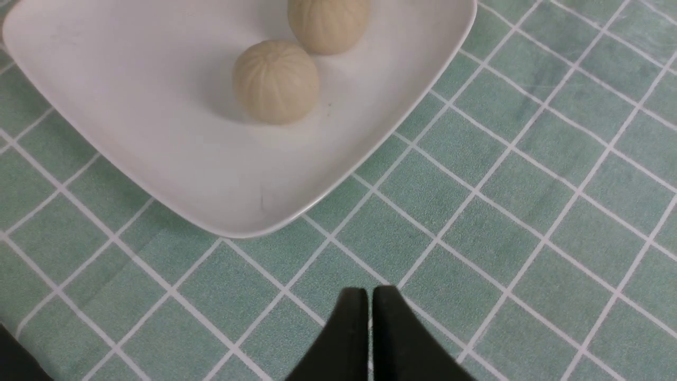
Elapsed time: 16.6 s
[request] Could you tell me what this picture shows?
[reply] Two round beige objects sit on a whitish dish on a green surface with a grid of pale lines, with dark gripper tips at the bottom edge.
[request] Give me the range from the camera to point [314, 18]. Measure in cm. Roughly is fine.
[reply] About 29 centimeters
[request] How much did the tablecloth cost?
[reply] The photo can't tell me what the tablecloth cost.
[request] Report the depth value at point [558, 89]. Measure in cm. Roughly is fine.
[reply] About 32 centimeters
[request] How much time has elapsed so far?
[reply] So far, 16.6 seconds have elapsed.
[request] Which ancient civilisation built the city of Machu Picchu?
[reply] The Inca
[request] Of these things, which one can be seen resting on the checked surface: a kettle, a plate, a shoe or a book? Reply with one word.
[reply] Plate
